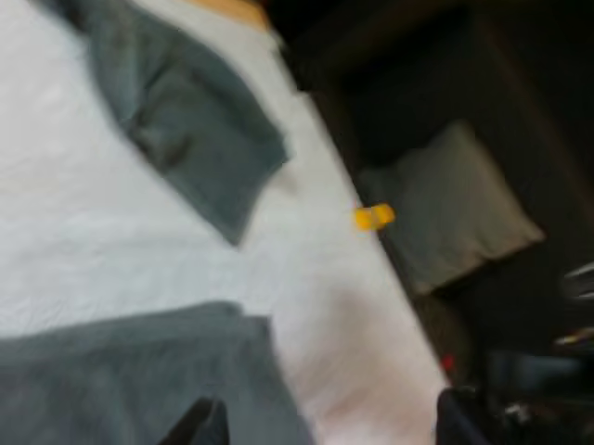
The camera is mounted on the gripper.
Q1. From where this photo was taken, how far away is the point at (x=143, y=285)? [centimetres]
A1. From the viewpoint of this photo, the point at (x=143, y=285) is 35.3 centimetres away.

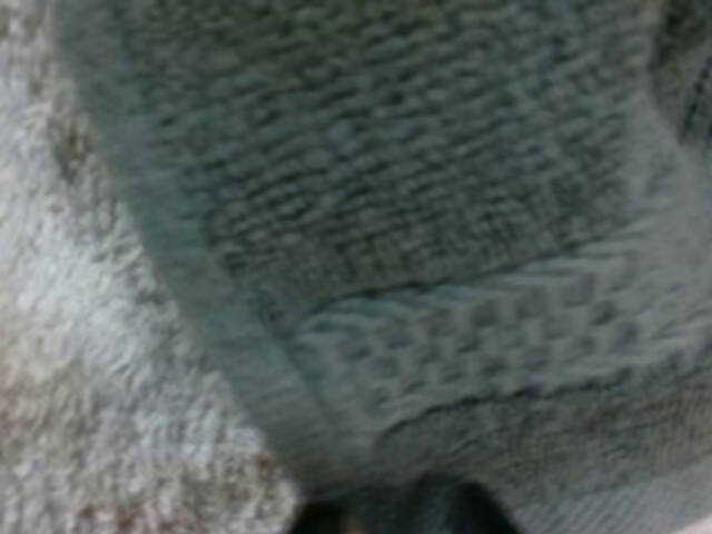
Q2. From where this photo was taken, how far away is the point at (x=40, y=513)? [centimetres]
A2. From the viewpoint of this photo, the point at (x=40, y=513) is 9.6 centimetres away.

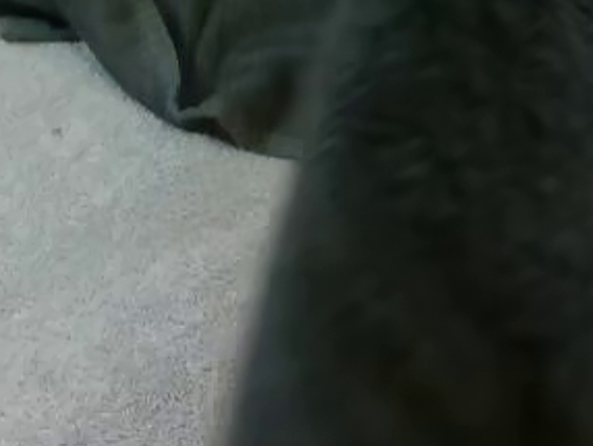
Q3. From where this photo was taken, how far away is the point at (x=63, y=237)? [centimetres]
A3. From the viewpoint of this photo, the point at (x=63, y=237) is 48.6 centimetres away.

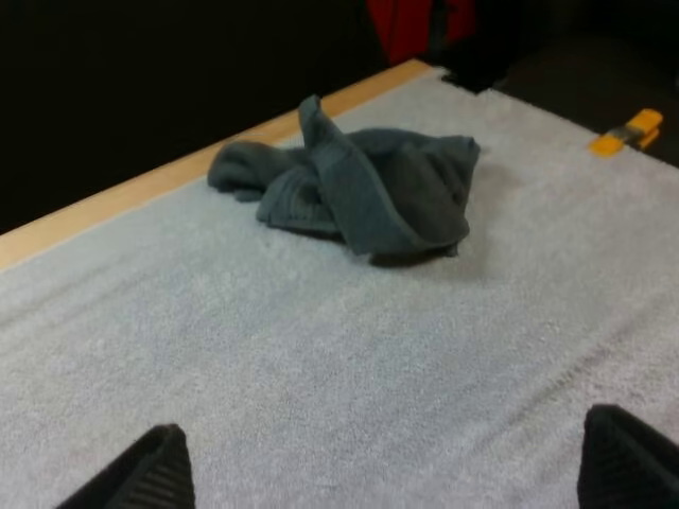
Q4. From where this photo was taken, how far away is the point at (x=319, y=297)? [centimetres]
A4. From the viewpoint of this photo, the point at (x=319, y=297) is 51.5 centimetres away.

